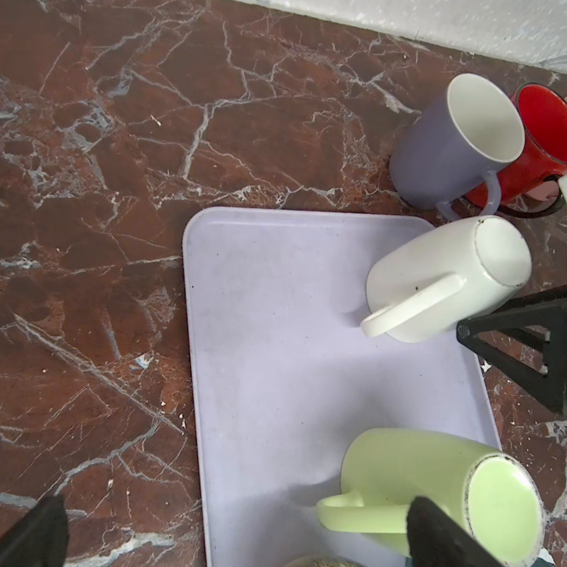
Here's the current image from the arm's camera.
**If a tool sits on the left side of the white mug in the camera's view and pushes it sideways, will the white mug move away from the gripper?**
yes

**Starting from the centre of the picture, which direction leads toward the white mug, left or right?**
right

